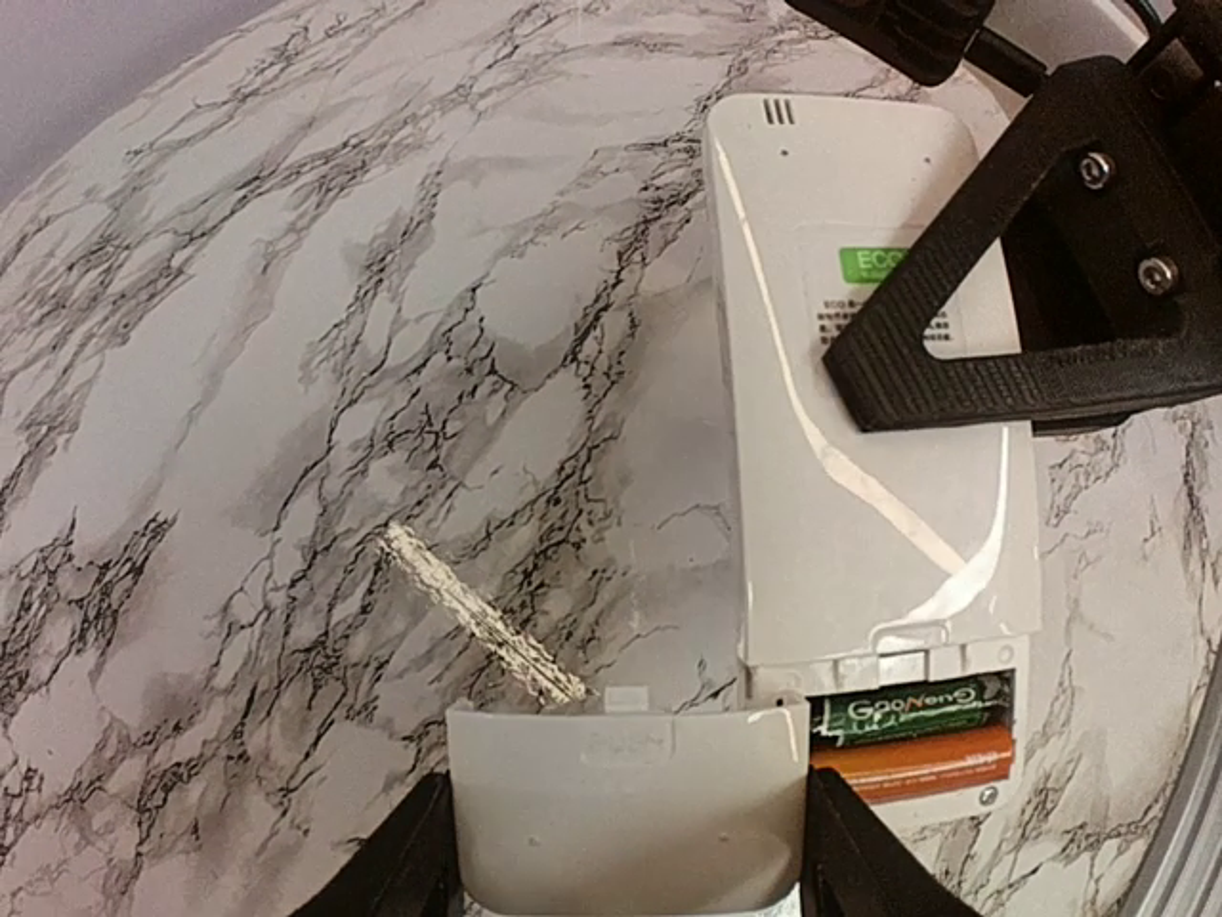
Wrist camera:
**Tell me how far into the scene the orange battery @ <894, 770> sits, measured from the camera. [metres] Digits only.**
0.092

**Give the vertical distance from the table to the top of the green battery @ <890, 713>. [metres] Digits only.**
0.103

